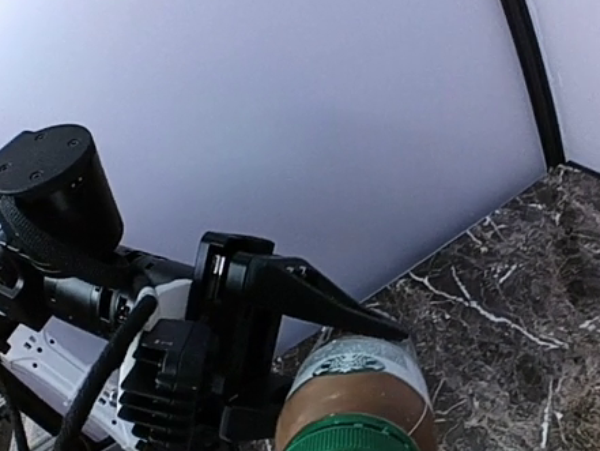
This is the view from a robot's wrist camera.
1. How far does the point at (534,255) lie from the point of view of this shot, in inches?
~24.1 inches
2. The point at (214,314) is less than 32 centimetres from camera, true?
Yes
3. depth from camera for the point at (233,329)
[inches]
~8.1 inches
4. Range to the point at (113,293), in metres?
~0.233 metres
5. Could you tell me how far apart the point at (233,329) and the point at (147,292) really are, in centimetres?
~4.8 centimetres
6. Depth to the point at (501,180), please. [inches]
~30.8 inches
